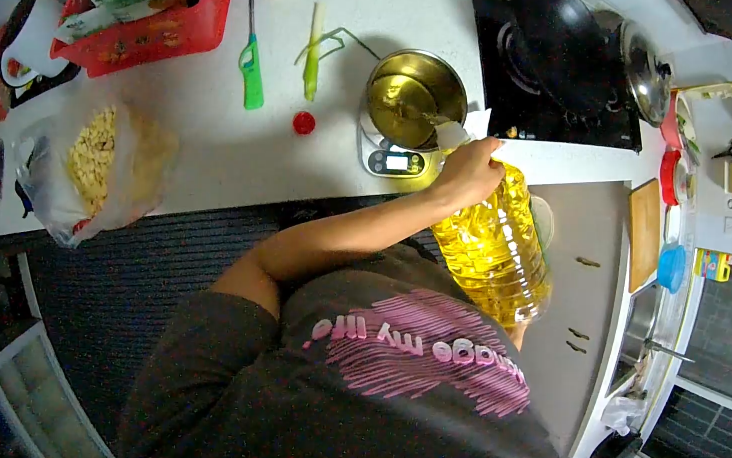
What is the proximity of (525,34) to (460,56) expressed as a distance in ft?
0.662

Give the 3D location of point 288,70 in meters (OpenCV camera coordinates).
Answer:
(-0.158, -0.299, 0.522)

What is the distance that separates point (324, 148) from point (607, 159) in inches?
33.75

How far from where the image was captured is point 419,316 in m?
0.258

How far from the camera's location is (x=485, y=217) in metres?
0.432

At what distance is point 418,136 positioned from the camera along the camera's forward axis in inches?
22.60

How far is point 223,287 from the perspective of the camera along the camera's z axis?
0.272 metres

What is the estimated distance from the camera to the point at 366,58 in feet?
1.806

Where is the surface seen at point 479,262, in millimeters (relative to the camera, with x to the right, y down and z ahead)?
(171, 52, 444)

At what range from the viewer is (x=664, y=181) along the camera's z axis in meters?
0.856

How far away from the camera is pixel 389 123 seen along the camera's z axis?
1.843 feet

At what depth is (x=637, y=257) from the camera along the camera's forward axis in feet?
2.725

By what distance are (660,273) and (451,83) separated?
1.337 m

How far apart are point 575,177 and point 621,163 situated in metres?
0.261

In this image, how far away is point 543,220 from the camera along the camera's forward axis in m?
1.192

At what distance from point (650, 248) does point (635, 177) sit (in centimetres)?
31.5

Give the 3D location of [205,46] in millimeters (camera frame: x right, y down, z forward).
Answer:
(-329, -343, 462)

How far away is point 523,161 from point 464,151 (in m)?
0.464
